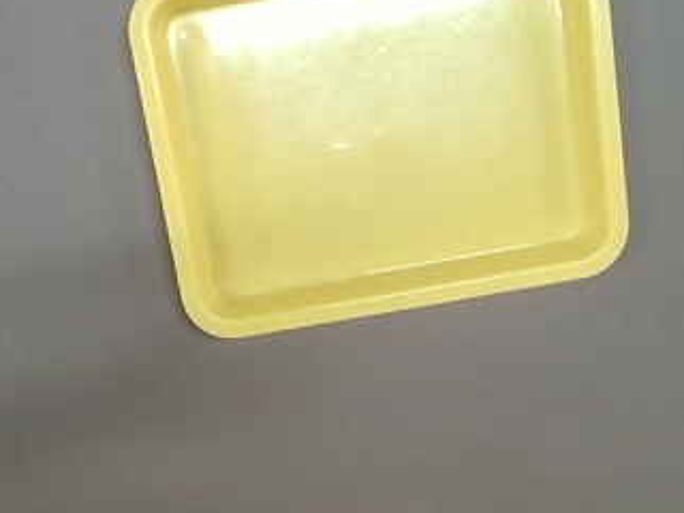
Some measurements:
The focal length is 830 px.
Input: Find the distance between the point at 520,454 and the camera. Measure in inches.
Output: Approx. 27.0 in
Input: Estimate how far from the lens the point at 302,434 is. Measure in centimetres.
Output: Approx. 66.4 cm
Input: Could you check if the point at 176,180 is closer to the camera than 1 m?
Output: Yes
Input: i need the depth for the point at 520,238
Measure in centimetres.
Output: Approx. 65.1 cm
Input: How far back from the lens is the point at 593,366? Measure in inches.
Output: Approx. 26.7 in
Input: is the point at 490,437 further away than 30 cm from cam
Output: Yes
